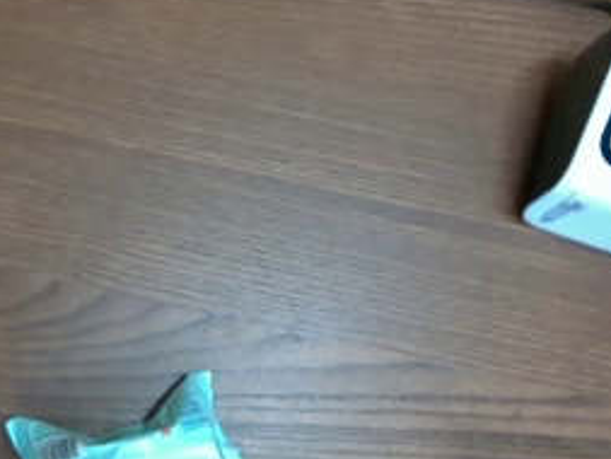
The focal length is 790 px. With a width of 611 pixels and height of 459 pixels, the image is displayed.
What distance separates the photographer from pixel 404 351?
488 millimetres

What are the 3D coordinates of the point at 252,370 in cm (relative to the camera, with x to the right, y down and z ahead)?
(-3.2, 8.3, 46.1)

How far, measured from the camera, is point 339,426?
467 mm

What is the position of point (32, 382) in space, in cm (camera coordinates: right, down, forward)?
(-15.5, 8.7, 42.5)

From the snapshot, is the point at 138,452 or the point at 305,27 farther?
the point at 305,27

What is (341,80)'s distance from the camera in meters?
0.516

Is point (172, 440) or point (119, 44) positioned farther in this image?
point (119, 44)

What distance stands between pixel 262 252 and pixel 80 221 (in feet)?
0.362

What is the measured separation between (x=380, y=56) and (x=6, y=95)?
23.7 centimetres

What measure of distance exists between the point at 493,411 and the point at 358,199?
0.496ft

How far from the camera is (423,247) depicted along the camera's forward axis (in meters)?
0.506

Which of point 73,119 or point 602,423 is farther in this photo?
point 602,423

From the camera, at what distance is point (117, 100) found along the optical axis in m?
0.475

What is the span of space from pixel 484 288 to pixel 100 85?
267 mm

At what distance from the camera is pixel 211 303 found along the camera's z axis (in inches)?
18.22

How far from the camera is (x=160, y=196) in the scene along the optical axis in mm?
469

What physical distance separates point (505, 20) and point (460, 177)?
11.4cm

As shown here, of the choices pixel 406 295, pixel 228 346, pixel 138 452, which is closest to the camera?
pixel 138 452

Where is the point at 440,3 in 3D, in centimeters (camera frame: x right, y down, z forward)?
(8.4, -14.6, 54.7)

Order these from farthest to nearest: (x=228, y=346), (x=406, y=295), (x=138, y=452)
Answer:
(x=406, y=295), (x=228, y=346), (x=138, y=452)

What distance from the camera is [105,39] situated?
0.481 meters

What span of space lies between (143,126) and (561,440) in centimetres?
31.6

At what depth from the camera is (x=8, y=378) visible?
0.422 m
